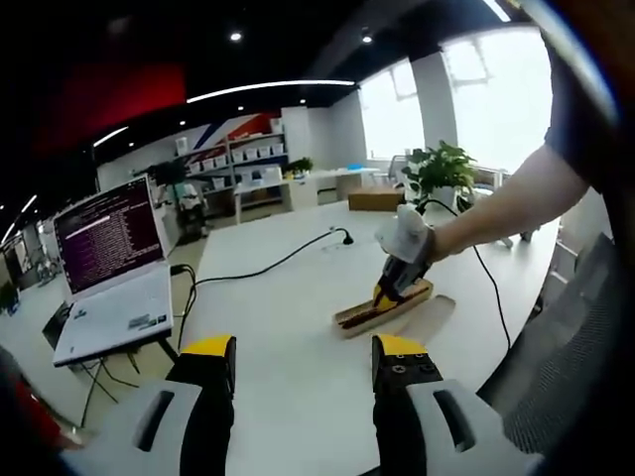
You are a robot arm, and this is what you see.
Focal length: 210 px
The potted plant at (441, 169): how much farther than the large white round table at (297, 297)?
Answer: 394 millimetres
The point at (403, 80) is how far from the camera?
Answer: 2668 millimetres
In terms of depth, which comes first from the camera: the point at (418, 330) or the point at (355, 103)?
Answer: the point at (418, 330)
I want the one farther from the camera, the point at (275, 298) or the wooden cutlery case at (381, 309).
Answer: the point at (275, 298)
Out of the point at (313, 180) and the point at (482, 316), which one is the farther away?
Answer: the point at (313, 180)
